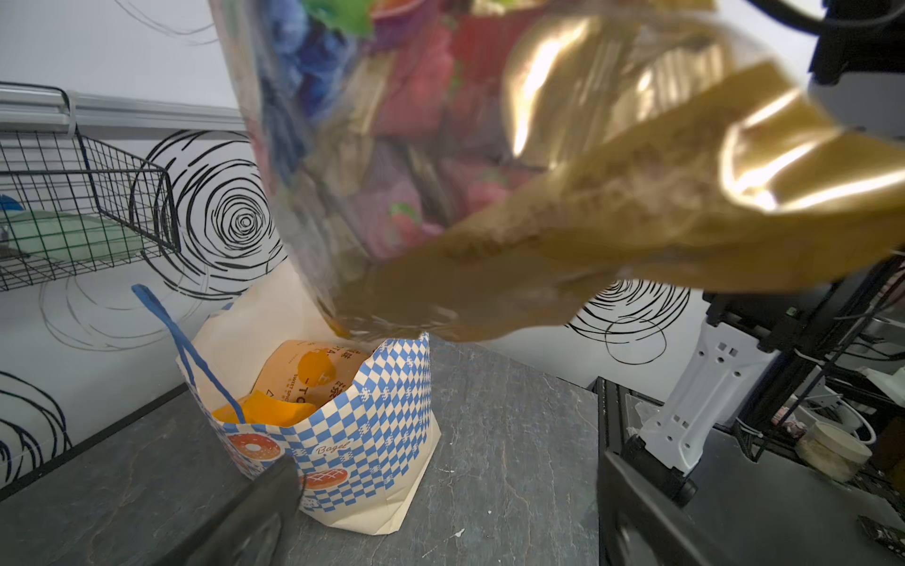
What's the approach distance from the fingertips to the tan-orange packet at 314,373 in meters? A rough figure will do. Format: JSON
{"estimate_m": 0.30}
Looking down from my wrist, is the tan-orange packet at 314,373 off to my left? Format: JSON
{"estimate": true}
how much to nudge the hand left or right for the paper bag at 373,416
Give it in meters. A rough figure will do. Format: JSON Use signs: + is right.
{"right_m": -0.07}
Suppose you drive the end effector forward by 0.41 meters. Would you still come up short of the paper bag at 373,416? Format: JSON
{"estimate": false}
